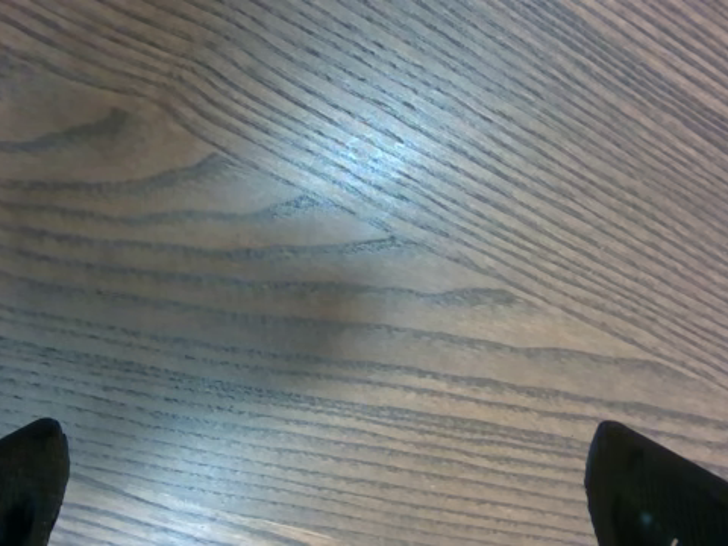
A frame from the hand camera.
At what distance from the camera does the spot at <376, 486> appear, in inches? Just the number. 7.6
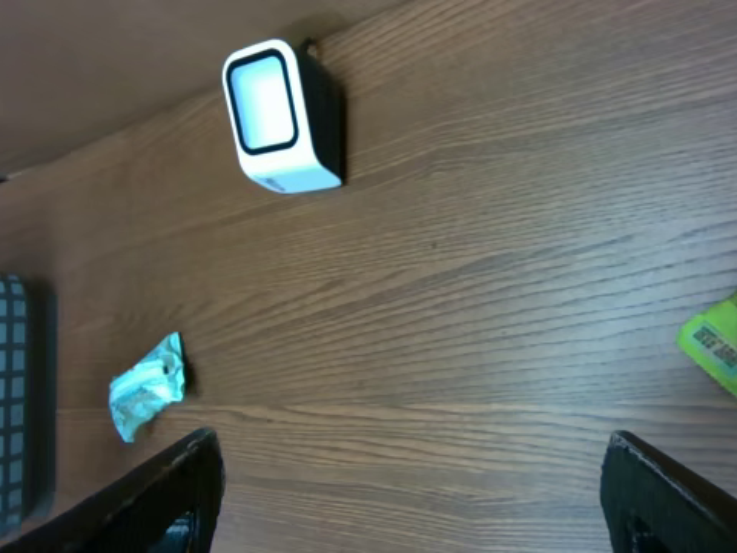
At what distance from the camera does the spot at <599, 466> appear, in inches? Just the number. 13.7
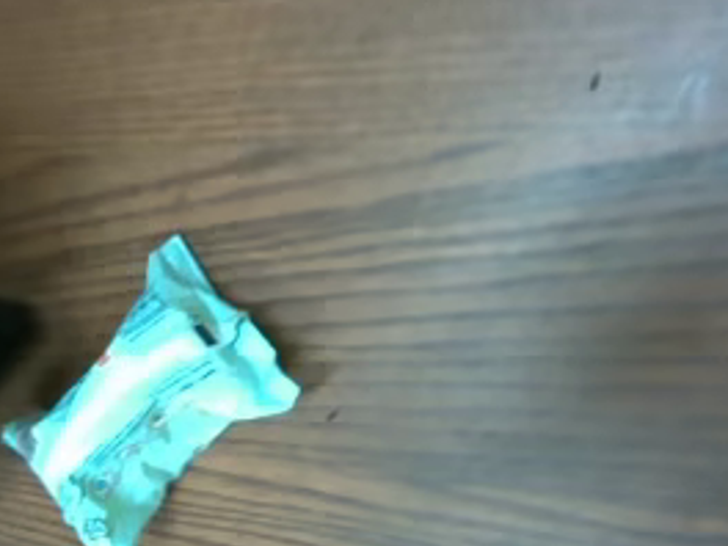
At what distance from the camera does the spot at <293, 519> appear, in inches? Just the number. 13.5
